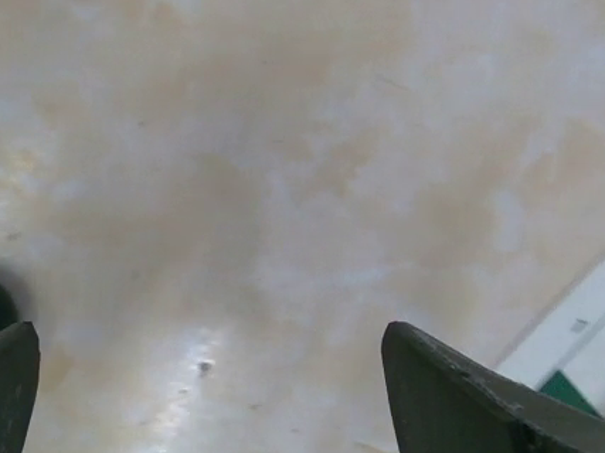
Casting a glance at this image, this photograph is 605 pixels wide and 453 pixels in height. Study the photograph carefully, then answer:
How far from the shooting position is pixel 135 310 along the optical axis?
0.219 meters

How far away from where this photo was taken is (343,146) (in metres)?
0.235

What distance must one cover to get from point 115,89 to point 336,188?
0.089m

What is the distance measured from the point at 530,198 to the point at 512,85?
4.6 centimetres

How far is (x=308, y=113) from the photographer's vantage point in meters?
0.230

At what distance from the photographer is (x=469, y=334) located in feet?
0.847

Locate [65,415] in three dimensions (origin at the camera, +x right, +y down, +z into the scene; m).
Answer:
(-0.087, 0.070, 0.215)

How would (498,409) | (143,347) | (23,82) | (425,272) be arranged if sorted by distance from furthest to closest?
1. (425,272)
2. (143,347)
3. (23,82)
4. (498,409)

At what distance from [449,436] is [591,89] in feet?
0.653

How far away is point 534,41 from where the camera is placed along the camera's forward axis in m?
0.253

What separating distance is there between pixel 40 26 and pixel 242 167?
85mm

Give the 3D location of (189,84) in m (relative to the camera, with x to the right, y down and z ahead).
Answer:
(-0.041, -0.050, 0.217)

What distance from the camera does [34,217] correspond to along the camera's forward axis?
20.5 centimetres

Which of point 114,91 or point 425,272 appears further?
point 425,272

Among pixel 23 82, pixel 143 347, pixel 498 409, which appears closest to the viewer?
pixel 498 409

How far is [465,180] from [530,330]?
70mm

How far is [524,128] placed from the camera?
25.6 cm

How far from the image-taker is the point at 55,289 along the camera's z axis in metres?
0.210

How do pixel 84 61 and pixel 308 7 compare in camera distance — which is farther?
pixel 308 7

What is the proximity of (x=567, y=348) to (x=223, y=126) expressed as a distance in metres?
0.172

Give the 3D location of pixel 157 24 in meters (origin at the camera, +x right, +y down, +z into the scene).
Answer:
(-0.051, -0.070, 0.211)

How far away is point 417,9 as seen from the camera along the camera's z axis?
238 mm

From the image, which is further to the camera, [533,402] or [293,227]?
[293,227]
